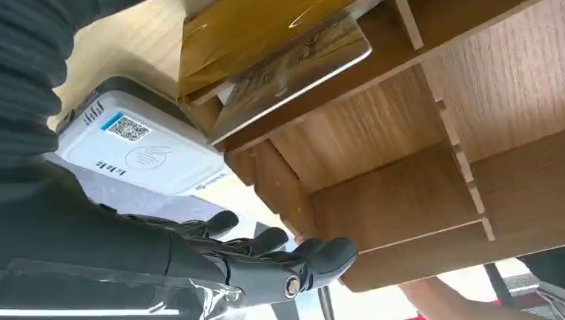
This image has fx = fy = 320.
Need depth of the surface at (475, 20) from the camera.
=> 11.6 cm
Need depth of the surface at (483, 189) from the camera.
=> 19.9 cm
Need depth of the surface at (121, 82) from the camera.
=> 20.2 cm
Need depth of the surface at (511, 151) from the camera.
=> 20.0 cm
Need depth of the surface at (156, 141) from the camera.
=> 22.6 cm
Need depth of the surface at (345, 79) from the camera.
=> 13.9 cm
